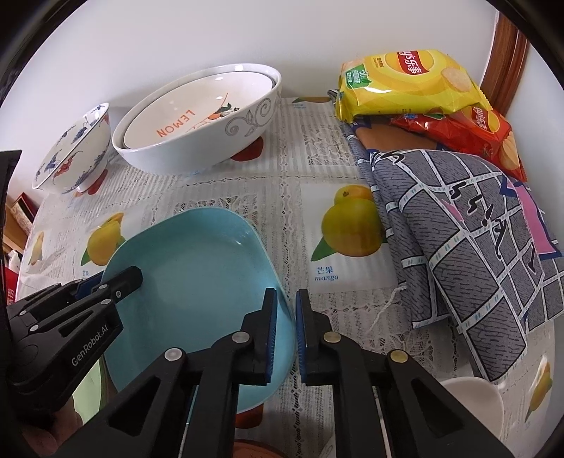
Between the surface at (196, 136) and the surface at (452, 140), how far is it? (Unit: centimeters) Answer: I'd say 27.4 centimeters.
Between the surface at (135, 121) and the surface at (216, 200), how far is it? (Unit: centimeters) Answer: I'd say 16.8 centimeters.
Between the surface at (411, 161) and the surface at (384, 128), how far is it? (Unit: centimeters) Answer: I'd say 10.9 centimeters.
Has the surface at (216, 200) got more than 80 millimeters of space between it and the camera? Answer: yep
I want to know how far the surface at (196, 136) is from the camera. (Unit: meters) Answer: About 0.139 meters.
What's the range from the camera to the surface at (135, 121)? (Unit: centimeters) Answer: Roughly 19.1 centimeters.
